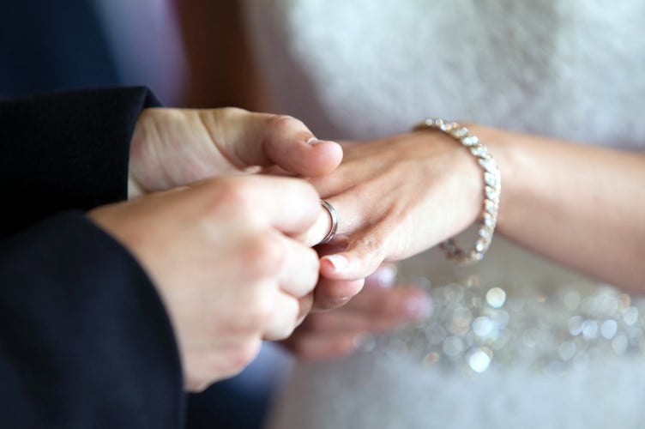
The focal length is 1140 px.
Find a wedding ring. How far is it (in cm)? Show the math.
Location: (333, 221)
Edge pixels: (328, 202), (329, 241)
Size in the image = √((329 - 328)² + (241 - 202)²) = 39 px
True size ≈ 1.8 cm
Depth = focal length × true size / size in the image = 1140 × 1.8 / 39 = 52.6 cm
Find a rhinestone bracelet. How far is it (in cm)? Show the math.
Location: (489, 190)
Edge pixels: (463, 126), (482, 258)
Size in the image = √((482 - 463)² + (258 - 126)²) = 133 px
True size ≈ 6.8 cm
Depth = focal length × true size / size in the image = 1140 × 6.8 / 133 = 58.3 cm
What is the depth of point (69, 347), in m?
0.408
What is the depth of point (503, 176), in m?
0.593
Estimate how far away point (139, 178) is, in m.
0.551
